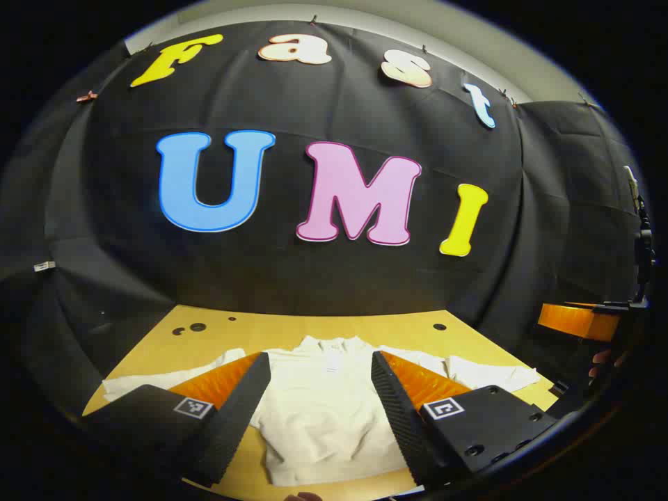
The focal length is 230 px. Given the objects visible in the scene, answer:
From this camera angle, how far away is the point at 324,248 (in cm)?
63.2

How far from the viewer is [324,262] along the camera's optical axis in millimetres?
652

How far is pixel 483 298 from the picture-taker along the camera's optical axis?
806 millimetres

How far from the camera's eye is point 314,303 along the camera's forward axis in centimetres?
71.2

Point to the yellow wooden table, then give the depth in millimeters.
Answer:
(293, 331), 635 millimeters

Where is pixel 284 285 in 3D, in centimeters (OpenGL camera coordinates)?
(-15.4, -12.4, -67.0)

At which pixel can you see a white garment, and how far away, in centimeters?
[329, 411], 33.4 centimeters

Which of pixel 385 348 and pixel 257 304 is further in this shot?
pixel 257 304

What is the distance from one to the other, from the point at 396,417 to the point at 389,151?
25.26 inches

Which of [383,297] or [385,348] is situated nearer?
[385,348]

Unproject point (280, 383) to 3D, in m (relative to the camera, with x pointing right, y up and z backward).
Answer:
(-0.112, -0.328, -0.395)

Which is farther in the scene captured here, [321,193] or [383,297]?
[383,297]

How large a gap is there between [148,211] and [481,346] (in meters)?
1.130

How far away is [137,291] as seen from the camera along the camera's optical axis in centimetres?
54.7

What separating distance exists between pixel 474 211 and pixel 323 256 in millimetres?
545

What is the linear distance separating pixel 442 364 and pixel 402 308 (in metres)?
0.320

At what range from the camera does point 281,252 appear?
617 mm

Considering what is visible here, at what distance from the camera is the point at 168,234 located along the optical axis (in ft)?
1.716

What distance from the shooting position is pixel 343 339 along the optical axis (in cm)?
59.8
